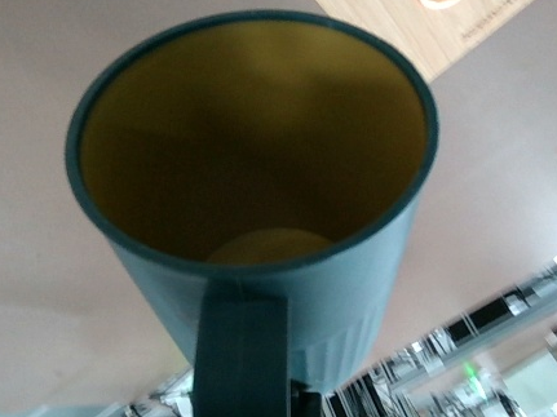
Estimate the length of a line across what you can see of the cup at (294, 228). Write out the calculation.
True size ≈ 10.7 cm
Opposite edges: (192, 23), (361, 362)
Apparent size = √((361 - 192)² + (362 - 23)²) = 379 px
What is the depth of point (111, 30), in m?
0.395
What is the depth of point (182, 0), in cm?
39.8
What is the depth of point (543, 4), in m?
0.548
